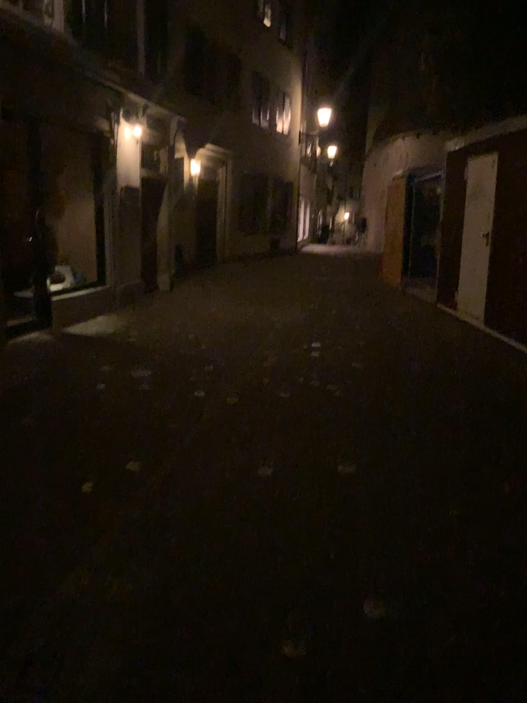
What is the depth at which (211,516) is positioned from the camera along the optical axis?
2.80 m

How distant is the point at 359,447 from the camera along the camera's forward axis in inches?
141

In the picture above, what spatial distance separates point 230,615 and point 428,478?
147cm

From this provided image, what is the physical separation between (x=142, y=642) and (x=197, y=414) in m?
2.17

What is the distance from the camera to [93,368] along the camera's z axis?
492 cm

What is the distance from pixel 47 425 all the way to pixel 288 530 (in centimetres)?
185

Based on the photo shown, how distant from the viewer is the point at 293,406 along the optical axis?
14.1 feet

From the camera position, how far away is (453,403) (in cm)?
434

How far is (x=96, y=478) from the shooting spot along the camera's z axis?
123 inches

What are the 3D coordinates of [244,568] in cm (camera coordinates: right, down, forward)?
(-7, 92, 241)

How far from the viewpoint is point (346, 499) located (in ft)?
9.64

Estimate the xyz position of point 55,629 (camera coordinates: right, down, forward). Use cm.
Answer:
(-74, 101, 208)

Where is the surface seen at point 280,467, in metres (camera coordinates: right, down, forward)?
(0.10, 0.70, 3.31)

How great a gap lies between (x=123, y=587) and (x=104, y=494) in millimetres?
757

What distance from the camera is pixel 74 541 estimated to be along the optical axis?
2.58 meters

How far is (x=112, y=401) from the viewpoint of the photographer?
424 centimetres
